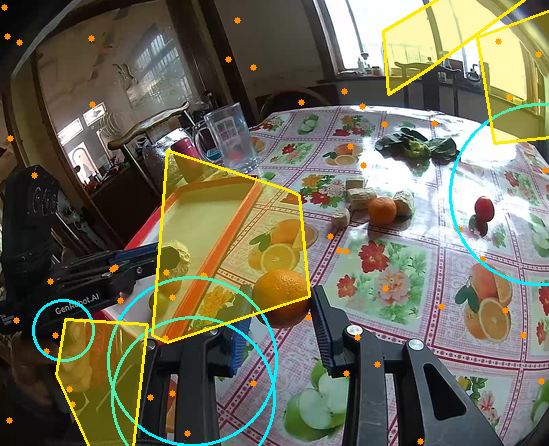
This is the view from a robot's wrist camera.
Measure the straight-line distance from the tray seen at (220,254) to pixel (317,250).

approx 12 cm

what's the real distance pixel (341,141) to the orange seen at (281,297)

The distance is about 41 cm.

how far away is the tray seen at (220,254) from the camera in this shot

Somewhere near 25 cm.

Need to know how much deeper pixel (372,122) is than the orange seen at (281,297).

Estimated 30 cm.

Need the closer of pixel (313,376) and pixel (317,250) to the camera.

Pixel (313,376), by the look of it.

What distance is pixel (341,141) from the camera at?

Maybe 42 cm.

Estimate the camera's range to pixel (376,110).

About 43 cm.

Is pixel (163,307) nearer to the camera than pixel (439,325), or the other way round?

Pretty sure it's pixel (439,325).

